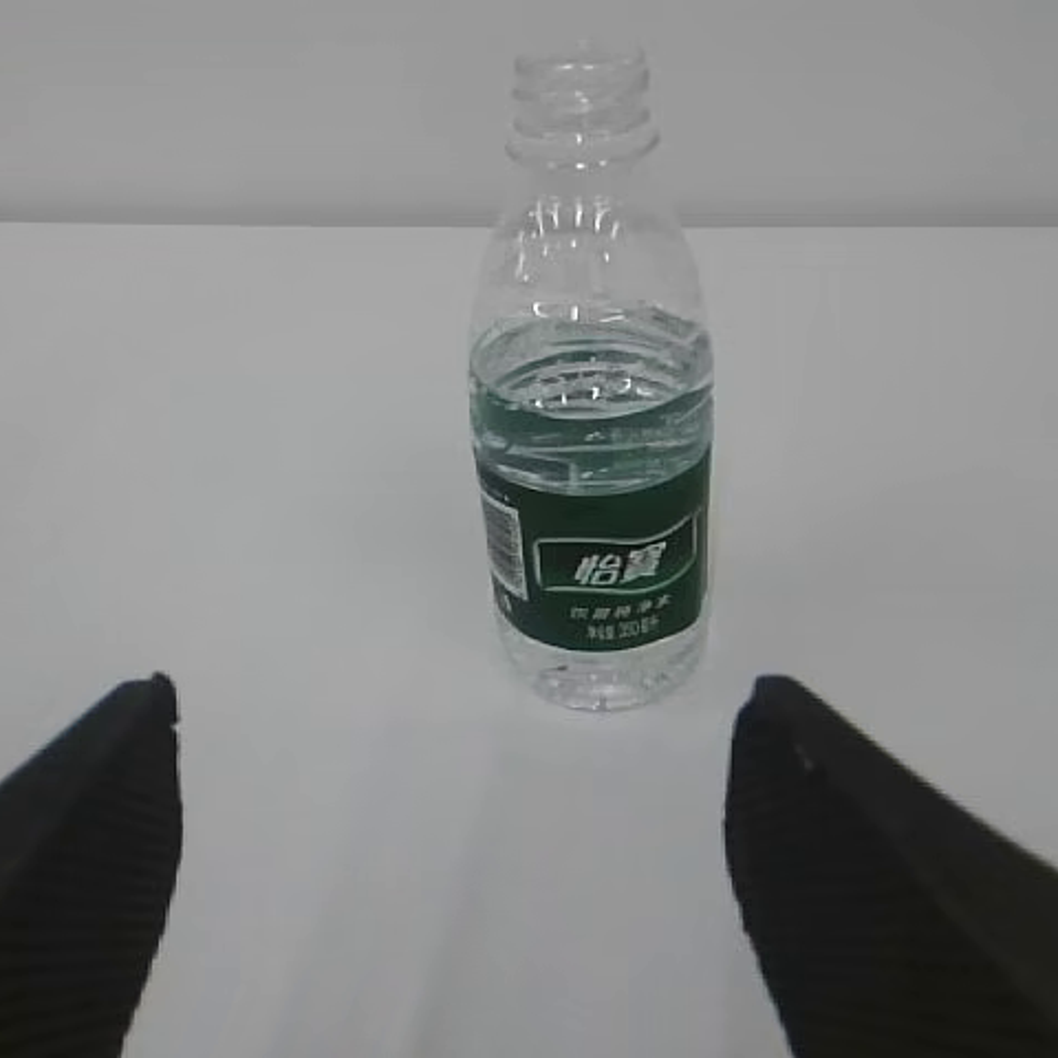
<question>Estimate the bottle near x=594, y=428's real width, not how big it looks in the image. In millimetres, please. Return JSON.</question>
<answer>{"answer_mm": 60}</answer>
